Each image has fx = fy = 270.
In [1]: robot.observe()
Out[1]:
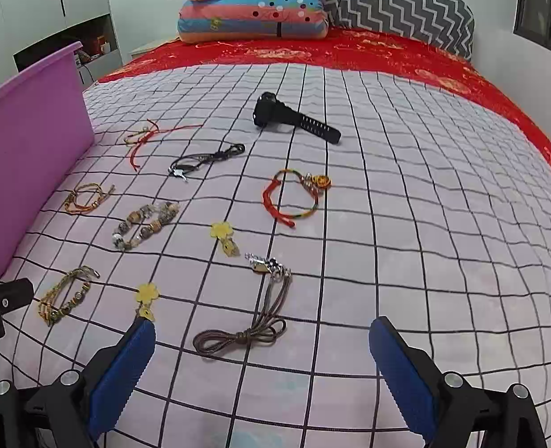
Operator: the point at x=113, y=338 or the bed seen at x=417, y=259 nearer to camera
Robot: point at x=113, y=338
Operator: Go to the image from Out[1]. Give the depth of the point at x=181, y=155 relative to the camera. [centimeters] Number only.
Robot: 34.3
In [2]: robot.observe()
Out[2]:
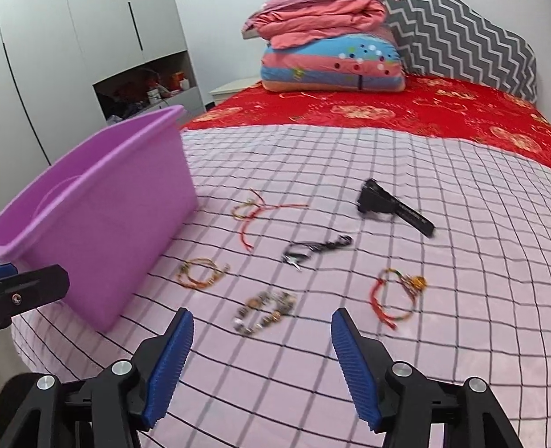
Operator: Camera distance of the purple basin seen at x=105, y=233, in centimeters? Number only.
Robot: 28.6
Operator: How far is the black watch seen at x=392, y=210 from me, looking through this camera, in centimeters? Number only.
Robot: 40.5
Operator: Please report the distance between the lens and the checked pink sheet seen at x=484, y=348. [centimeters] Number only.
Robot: 21.3
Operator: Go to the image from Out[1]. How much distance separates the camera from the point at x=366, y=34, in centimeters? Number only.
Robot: 123.1
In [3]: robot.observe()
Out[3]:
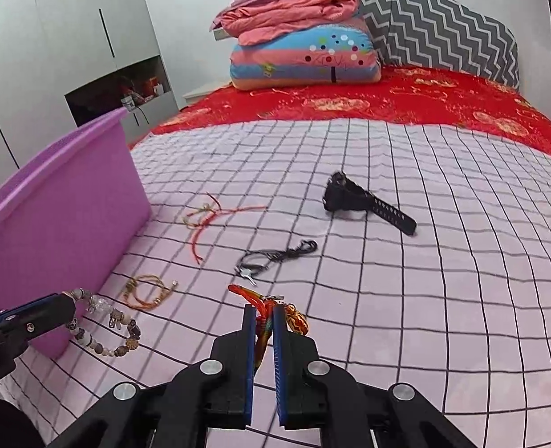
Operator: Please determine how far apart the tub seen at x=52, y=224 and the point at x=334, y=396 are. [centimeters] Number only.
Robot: 32.4
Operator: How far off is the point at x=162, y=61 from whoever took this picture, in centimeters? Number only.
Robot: 200.1
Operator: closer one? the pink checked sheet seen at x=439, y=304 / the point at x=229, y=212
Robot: pink checked sheet seen at x=439, y=304
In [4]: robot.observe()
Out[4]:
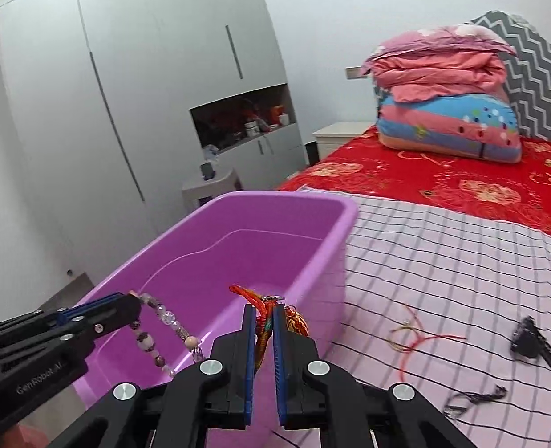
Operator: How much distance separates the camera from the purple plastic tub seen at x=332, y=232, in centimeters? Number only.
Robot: 28.0
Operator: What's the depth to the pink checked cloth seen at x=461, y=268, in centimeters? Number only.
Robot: 43.1
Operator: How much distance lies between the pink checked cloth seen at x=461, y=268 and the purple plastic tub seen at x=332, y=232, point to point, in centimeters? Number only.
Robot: 33.9
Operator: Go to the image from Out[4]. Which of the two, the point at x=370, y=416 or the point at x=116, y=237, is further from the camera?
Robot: point at x=116, y=237
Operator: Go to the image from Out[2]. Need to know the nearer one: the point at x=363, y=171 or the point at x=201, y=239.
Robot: point at x=201, y=239
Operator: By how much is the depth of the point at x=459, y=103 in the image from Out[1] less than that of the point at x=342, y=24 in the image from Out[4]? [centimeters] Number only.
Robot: 105.8
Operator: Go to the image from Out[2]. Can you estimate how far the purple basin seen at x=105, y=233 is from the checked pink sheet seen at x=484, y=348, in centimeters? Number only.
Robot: 46.1
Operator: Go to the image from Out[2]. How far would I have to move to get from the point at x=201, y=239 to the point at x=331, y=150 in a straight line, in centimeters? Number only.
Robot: 36.9
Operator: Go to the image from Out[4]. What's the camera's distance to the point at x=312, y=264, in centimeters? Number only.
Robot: 24.3
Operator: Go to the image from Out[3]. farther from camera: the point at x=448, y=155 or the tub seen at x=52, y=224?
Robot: point at x=448, y=155
